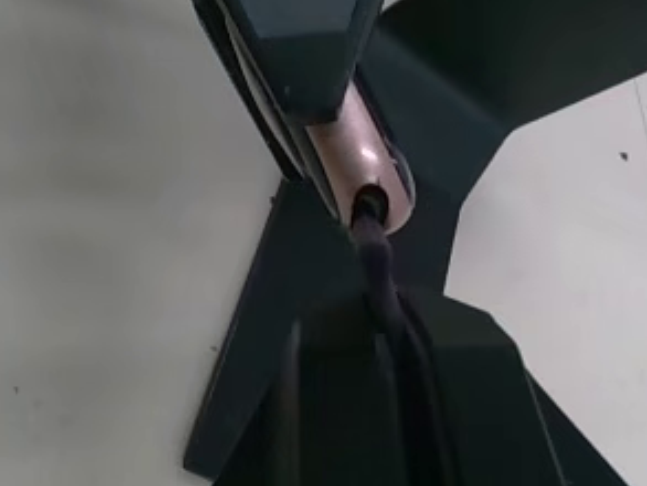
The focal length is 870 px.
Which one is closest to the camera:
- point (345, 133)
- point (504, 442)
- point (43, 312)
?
point (504, 442)

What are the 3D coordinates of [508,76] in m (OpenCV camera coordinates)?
(0.052, -0.047, 0.246)

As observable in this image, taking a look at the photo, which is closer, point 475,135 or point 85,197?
point 85,197

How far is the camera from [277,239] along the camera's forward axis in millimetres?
219

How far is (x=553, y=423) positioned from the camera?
75mm

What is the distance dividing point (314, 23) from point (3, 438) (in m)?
0.125

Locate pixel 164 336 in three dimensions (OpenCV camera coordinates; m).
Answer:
(-0.037, 0.022, 0.202)

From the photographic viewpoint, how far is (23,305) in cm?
18.4

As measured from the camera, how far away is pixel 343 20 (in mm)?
87

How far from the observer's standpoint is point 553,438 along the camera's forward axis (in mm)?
73

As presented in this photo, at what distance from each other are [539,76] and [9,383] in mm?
159

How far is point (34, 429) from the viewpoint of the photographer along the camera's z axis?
0.179m

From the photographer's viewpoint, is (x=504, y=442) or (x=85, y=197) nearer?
(x=504, y=442)

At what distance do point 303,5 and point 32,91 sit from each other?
12.8cm

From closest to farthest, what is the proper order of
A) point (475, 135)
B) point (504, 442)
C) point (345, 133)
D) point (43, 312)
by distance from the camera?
1. point (504, 442)
2. point (345, 133)
3. point (43, 312)
4. point (475, 135)

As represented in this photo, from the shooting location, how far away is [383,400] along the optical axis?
7.1cm

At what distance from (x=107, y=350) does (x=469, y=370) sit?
0.439 feet

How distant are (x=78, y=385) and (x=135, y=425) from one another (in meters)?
0.016

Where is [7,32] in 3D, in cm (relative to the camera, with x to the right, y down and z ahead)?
(-7.3, -4.8, 19.6)

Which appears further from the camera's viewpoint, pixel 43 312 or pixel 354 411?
pixel 43 312

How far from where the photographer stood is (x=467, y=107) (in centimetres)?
26.0

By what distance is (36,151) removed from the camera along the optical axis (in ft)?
0.634
